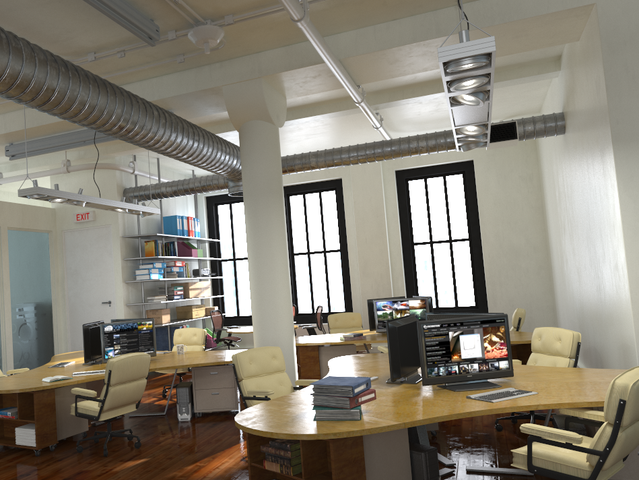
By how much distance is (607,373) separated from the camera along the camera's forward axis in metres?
5.53

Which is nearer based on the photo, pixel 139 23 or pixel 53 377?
pixel 139 23

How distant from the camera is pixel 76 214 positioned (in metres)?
11.4

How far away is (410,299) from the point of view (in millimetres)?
9628

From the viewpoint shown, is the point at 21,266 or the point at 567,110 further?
the point at 21,266

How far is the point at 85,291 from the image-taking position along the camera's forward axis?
1139 cm

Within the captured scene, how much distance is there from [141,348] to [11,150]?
3910 mm

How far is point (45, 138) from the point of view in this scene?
8517 millimetres

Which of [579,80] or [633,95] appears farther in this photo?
[579,80]

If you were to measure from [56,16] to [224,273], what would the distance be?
15065 millimetres

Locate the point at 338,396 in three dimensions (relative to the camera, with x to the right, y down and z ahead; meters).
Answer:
(0.12, 1.04, 4.07)

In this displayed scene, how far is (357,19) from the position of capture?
6.68 m

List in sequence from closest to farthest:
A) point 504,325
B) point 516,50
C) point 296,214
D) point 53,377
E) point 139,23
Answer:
1. point 504,325
2. point 139,23
3. point 53,377
4. point 516,50
5. point 296,214

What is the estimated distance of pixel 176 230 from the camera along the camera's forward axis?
1260cm

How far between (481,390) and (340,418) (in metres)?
1.40

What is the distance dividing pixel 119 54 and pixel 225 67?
4.45 feet

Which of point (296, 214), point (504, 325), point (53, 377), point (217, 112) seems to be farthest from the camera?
point (296, 214)

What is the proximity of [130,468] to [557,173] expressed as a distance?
26.4 ft

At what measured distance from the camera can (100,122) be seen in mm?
5577

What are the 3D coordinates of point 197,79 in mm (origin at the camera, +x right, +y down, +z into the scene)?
(-1522, -2019, 7400)

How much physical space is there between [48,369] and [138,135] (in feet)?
11.0

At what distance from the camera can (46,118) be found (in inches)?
313

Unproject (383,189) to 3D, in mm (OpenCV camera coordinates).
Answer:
(1350, -1111, 13622)
